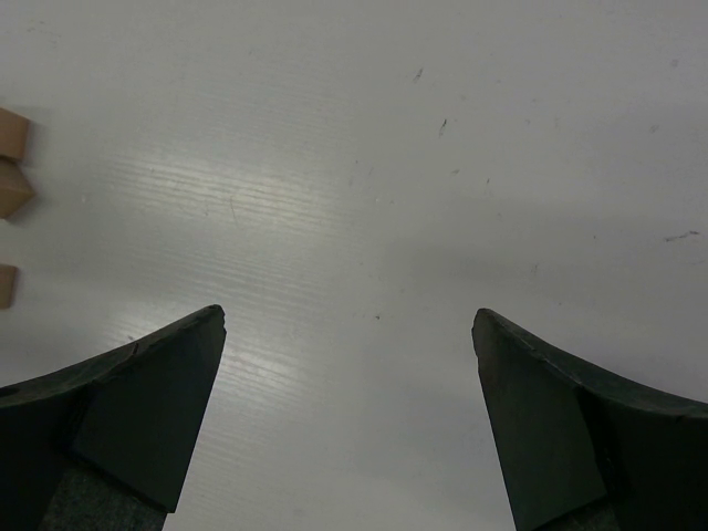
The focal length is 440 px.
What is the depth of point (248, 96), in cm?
27.8
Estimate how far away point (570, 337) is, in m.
0.248
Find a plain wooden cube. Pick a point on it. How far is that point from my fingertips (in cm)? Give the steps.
Where the fingertips would meet: at (347, 317), depth ≈ 14.9 cm
Plain wooden cube: at (8, 271), depth ≈ 28.8 cm
Ahead = object depth − fingertip depth = 28.8 − 14.9 = 13.9 cm
Right of the fingertips ≈ -23.2 cm
Down from the fingertips ≈ -1.3 cm
Straight-line distance = √(ahead² + right² + down²) = √(13.9² + (-23.2)² + (-1.3)²) = 27.1 cm
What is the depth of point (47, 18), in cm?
29.8
